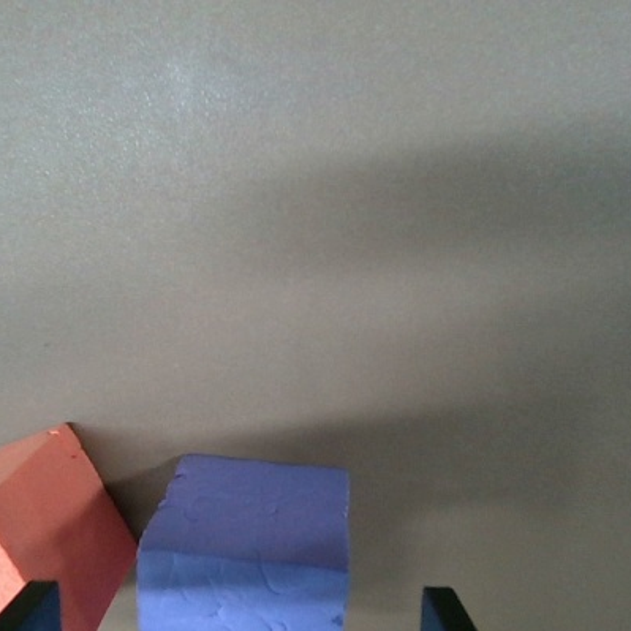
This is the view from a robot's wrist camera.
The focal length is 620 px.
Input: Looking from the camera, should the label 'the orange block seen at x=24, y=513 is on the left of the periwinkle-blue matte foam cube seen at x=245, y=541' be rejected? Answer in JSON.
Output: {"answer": "no"}
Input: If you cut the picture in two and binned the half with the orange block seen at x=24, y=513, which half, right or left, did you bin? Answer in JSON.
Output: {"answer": "left"}
